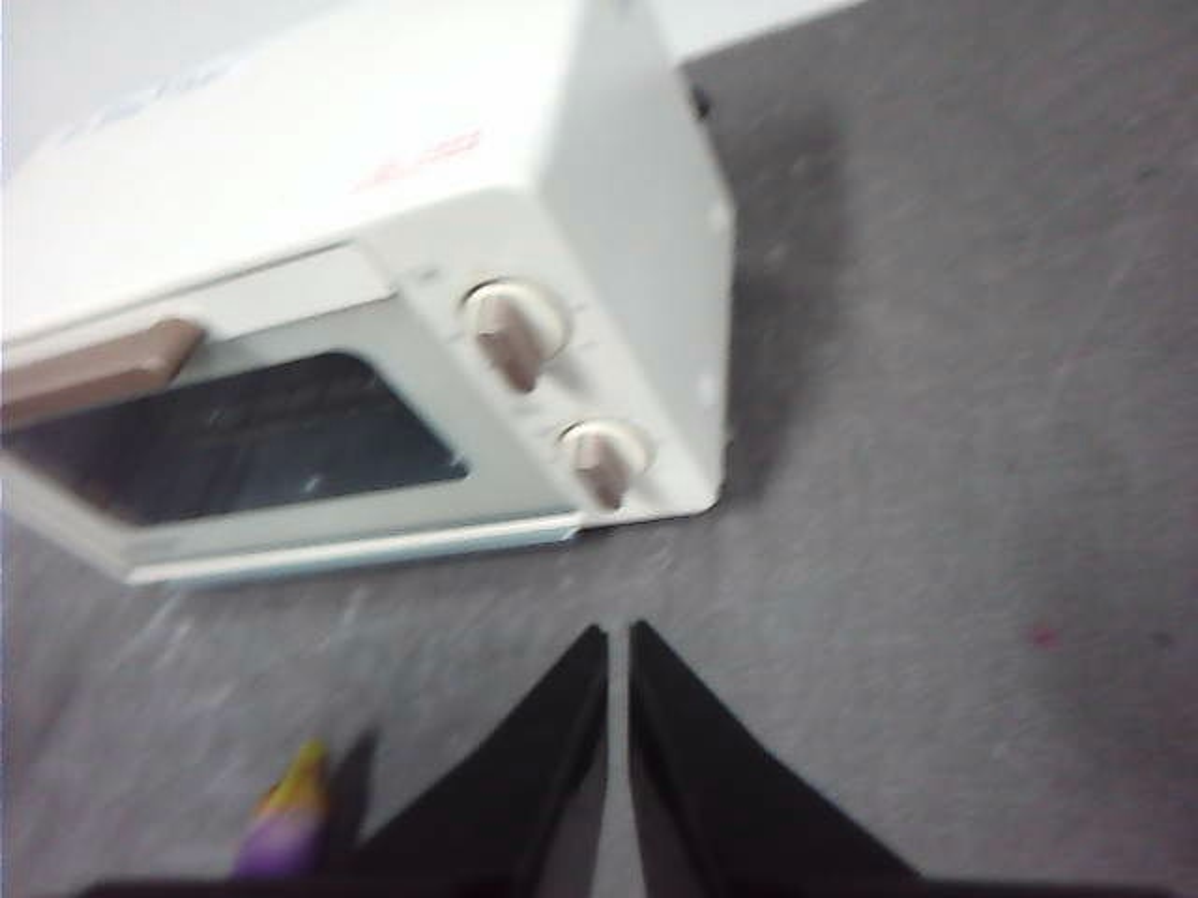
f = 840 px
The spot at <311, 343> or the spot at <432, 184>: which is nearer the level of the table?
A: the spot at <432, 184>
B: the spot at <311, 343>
B: the spot at <311, 343>
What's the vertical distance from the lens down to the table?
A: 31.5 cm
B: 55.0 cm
A: 31.5 cm
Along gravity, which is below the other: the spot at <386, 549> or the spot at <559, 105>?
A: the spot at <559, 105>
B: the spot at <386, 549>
B: the spot at <386, 549>
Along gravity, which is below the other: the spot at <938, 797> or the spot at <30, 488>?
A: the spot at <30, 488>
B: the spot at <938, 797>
B: the spot at <938, 797>
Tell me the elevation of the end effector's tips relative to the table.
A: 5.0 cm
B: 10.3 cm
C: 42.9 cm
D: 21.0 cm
D: 21.0 cm
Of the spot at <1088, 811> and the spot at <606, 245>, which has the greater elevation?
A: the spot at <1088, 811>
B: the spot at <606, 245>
B: the spot at <606, 245>
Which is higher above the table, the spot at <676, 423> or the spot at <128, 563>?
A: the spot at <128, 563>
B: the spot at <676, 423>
B: the spot at <676, 423>
